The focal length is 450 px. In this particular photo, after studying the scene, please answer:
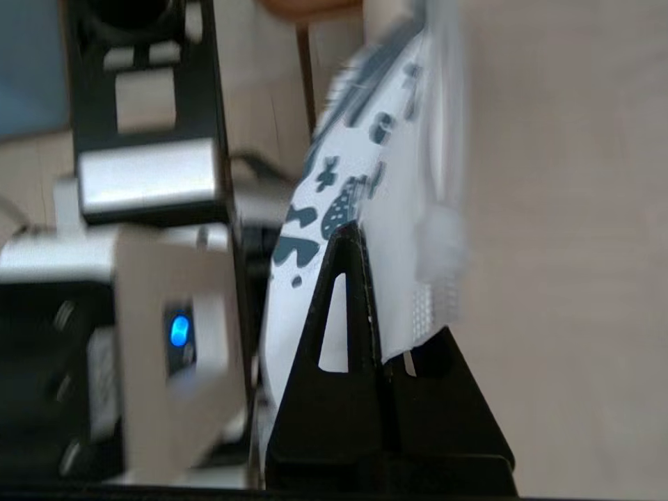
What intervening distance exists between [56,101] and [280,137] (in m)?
0.54

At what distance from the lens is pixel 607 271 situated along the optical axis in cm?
25.0

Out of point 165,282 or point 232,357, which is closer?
point 165,282

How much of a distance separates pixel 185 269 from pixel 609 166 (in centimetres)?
27.8

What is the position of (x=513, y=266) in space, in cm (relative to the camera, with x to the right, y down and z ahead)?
(10.1, 0.9, 25.4)

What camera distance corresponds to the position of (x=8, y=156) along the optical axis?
1171 mm

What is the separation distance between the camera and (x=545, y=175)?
0.847ft

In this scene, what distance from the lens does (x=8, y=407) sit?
186mm

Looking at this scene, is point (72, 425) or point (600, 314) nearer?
point (72, 425)

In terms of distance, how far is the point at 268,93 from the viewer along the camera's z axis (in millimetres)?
1116

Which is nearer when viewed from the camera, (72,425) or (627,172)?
(72,425)

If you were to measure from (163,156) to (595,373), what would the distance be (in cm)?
39.8

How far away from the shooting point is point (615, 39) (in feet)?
0.86

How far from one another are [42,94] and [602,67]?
44.79 inches

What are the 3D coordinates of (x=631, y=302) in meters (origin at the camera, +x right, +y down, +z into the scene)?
(0.163, 0.028, 0.247)

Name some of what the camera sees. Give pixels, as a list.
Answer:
- bag [396,209]

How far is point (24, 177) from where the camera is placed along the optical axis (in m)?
1.16

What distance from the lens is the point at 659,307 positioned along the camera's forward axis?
0.24 metres
